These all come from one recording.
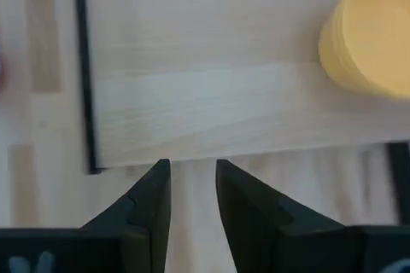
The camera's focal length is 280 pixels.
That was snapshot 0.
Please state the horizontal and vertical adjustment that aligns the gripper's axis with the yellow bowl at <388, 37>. 19cm right, then 4cm up
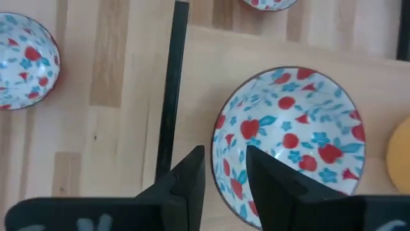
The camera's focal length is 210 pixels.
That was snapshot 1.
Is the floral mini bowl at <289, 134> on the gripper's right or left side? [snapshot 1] Right
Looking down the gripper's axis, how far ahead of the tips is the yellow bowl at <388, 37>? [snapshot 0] 16cm
